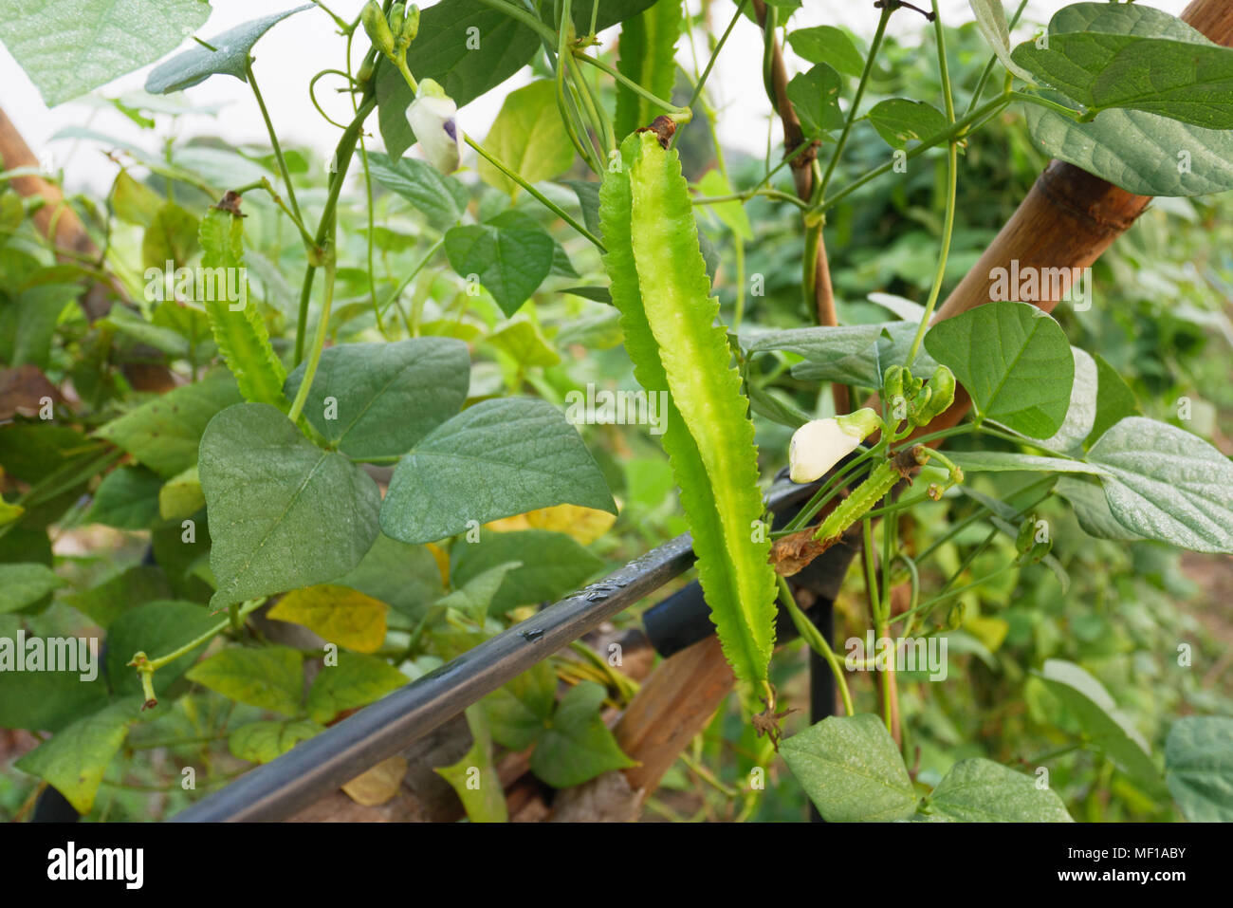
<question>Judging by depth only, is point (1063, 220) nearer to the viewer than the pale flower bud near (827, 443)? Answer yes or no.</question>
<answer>no</answer>
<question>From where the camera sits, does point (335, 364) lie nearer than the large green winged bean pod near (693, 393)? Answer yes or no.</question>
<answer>no</answer>
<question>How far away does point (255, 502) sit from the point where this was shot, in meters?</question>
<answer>0.296 m</answer>
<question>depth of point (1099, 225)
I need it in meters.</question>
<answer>0.367 m</answer>
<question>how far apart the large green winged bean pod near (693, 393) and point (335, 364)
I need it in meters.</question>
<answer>0.174 m</answer>
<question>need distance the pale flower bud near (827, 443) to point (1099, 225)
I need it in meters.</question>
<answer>0.172 m</answer>
